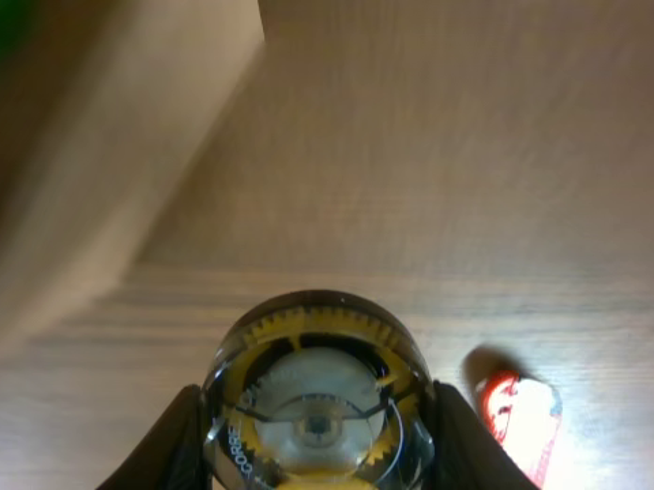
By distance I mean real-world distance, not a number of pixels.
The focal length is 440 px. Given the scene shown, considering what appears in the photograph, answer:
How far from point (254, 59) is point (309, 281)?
105 millimetres

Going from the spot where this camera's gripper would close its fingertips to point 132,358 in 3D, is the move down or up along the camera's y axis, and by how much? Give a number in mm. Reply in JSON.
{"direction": "down", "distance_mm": 21}

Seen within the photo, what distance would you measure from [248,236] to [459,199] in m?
0.102

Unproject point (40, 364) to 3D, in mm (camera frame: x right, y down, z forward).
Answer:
(-139, 58, 210)

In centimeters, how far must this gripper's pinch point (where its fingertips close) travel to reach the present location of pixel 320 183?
12.9

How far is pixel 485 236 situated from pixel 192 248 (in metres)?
0.141

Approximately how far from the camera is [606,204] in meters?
0.218

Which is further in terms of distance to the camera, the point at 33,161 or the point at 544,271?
the point at 544,271

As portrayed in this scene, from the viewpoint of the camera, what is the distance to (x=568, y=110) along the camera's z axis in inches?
8.28

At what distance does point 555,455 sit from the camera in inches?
9.28

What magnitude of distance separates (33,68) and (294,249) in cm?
14.2

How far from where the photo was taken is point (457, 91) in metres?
0.206

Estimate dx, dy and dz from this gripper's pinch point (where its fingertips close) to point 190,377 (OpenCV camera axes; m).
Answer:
(-0.065, 0.031, 0.121)

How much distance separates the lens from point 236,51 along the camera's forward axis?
197mm

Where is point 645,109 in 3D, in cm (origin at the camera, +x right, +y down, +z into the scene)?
(15.3, -6.5, 21.3)

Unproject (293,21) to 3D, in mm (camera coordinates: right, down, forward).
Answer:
(-15, -100, 197)

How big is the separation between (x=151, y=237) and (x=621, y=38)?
239mm

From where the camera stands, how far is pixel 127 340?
21.2 centimetres

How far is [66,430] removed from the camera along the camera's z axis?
0.216m

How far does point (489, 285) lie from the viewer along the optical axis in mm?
220

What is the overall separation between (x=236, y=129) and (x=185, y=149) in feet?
0.081

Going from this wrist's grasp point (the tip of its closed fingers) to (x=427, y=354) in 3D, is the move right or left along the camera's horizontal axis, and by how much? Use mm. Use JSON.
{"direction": "right", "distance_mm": 52}

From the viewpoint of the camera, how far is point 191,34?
0.640ft
